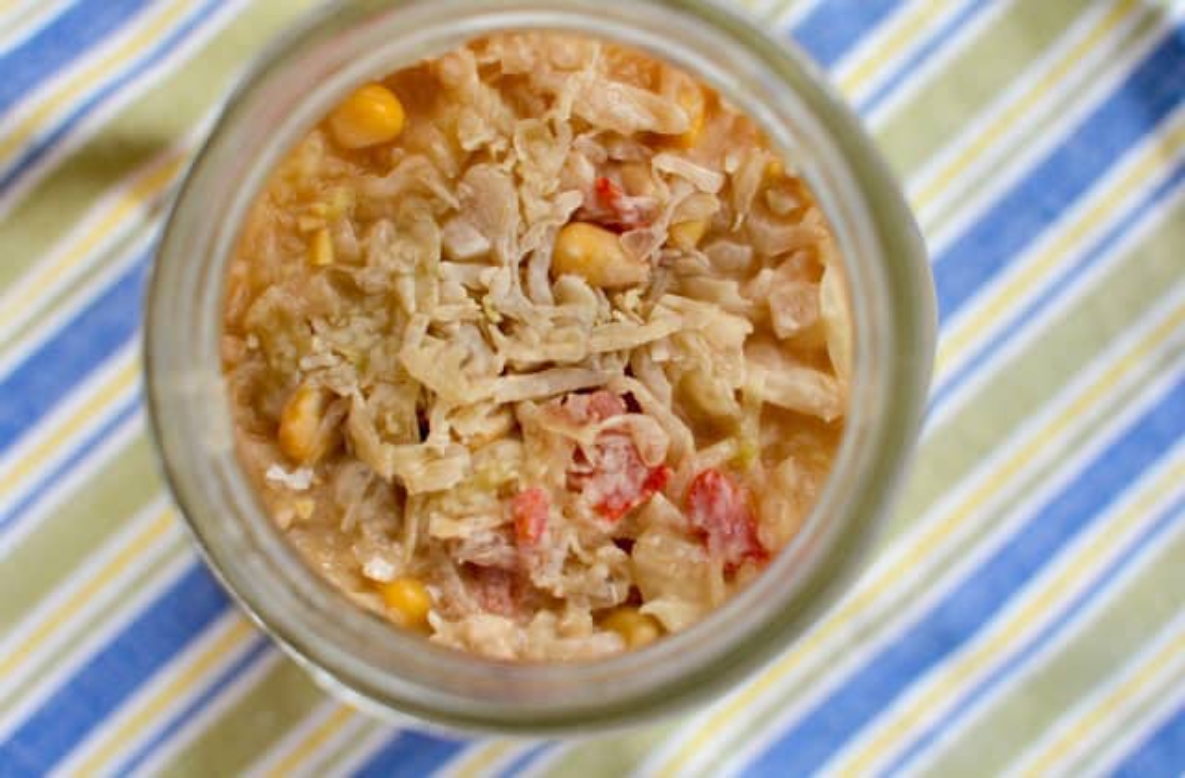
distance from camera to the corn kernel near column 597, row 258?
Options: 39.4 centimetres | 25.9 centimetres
25.9 centimetres
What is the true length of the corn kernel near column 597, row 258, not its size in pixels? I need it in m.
0.011 metres
